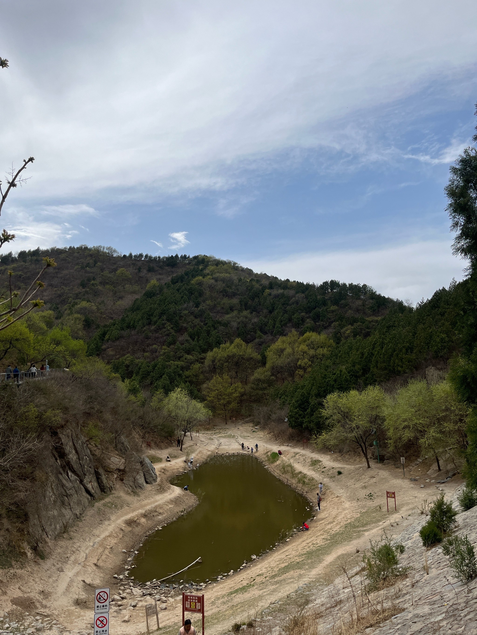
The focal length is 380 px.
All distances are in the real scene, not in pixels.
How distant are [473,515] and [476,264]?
9.37m

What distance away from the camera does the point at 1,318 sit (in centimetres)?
571

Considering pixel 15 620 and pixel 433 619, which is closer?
pixel 433 619

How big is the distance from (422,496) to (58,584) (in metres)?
21.9

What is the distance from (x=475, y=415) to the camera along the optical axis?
50.8 feet

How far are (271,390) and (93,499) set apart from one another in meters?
50.9

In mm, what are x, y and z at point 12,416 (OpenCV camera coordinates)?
(-12707, 5552, 21500)

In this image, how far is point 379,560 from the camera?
40.5 feet

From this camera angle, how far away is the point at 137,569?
2250 centimetres

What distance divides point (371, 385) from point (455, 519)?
3176 cm

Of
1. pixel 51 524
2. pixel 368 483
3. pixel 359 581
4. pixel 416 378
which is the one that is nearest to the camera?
pixel 359 581

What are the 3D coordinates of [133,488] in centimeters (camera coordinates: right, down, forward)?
(-888, 1444, 3231)

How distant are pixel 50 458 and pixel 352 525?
19576mm

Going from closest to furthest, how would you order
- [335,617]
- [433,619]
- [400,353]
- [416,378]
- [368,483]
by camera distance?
[433,619], [335,617], [368,483], [416,378], [400,353]

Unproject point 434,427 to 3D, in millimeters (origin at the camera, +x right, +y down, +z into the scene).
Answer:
(14278, 8017, 27891)

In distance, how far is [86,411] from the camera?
32781 millimetres

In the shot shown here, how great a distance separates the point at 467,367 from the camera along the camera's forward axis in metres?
15.6

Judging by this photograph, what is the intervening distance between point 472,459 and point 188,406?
4521cm

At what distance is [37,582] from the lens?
1798 centimetres

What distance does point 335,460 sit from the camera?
138 ft

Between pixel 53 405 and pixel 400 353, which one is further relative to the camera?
pixel 400 353

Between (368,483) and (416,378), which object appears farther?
(416,378)

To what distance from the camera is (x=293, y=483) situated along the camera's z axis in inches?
1592
